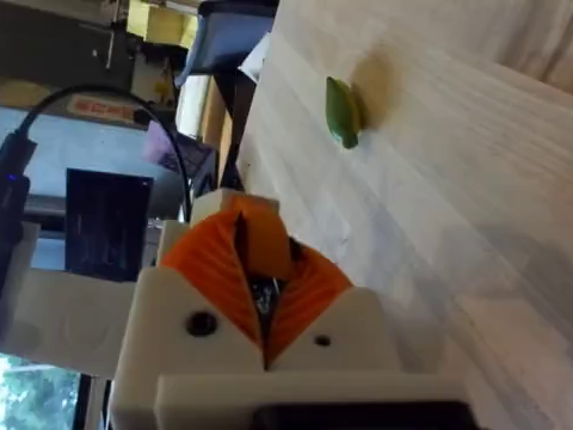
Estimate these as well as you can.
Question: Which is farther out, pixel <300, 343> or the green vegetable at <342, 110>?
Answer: green vegetable at <342, 110>

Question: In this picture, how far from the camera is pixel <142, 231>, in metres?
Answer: 1.996

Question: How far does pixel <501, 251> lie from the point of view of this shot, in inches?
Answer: 10.5

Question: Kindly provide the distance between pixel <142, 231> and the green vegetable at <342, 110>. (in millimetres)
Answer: 1741

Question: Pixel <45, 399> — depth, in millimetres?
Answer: 2859

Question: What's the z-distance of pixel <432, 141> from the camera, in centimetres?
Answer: 33.7

